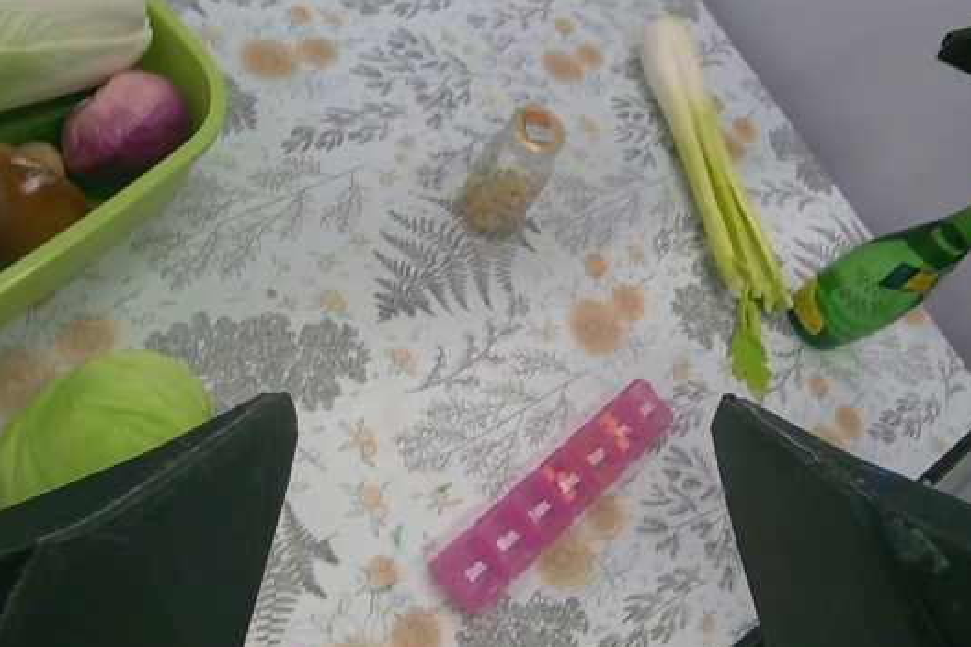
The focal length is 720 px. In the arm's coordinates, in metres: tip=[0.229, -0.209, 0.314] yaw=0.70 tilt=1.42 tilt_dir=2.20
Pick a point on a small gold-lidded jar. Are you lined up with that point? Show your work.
Small gold-lidded jar: at (512, 171)
Spot straight below the gripper: (285, 615)
Offset right in the image ≈ 0.093 m
Offset up in the image ≈ 0.275 m
Image right, in the arm's axes = (cos(yaw), sin(yaw)) = (cos(0.70), sin(0.70)) = (0.765, 0.644)
Image up, in the arm's axes = (-sin(yaw), cos(yaw)) = (-0.644, 0.765)
Move = offset right · image right + offset up · image up = 0.093 · (0.765, 0.644) + 0.275 · (-0.644, 0.765) = (-0.106, 0.270) m
Target = tip + move = (0.229, -0.209) + (-0.106, 0.270) = (0.123, 0.061) m
Distance to move = √((-0.106)² + 0.270²) = 0.290 m
Lined up (within 0.02 m)? 0.290 ≥ 0.02, so no
